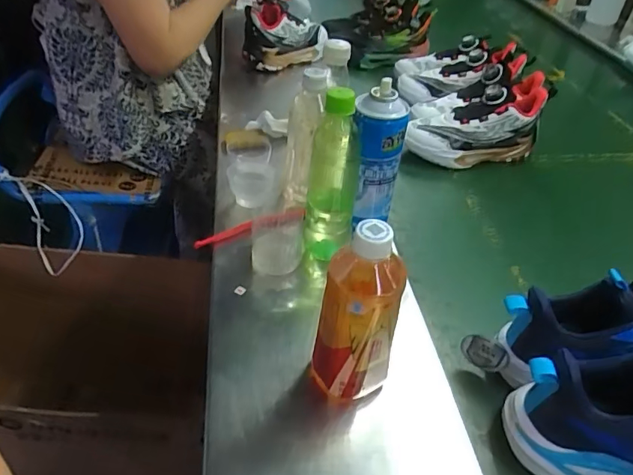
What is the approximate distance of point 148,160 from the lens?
3.355 feet

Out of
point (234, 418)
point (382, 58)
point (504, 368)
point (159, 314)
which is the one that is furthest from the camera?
point (382, 58)

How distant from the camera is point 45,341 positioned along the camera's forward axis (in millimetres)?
1099

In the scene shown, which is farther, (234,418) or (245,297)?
(245,297)

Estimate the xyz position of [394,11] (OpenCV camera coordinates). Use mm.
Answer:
(186, -540, 1179)

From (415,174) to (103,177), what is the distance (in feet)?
2.086

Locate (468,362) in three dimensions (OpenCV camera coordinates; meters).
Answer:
(0.168, 0.137, 0.544)

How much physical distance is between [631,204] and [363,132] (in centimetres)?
57.4

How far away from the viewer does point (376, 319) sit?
0.393m

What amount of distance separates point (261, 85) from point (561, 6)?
3.602 ft

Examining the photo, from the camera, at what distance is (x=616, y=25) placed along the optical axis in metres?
1.415

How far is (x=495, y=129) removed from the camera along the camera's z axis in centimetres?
83.6

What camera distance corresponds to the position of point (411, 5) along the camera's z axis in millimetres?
1143

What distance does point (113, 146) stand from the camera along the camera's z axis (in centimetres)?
99.9

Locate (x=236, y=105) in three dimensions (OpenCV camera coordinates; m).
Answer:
(-0.191, -0.315, 1.176)

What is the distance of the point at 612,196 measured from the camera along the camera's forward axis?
85.2 centimetres

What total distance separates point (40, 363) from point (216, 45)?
88.2cm

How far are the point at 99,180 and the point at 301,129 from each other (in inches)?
21.91

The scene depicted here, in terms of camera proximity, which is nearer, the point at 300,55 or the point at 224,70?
the point at 300,55

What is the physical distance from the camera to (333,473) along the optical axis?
1.378 feet

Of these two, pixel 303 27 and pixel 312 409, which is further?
pixel 303 27

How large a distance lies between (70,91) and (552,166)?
3.025ft

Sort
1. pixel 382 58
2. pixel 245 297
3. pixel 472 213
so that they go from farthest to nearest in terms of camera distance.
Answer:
1. pixel 382 58
2. pixel 472 213
3. pixel 245 297
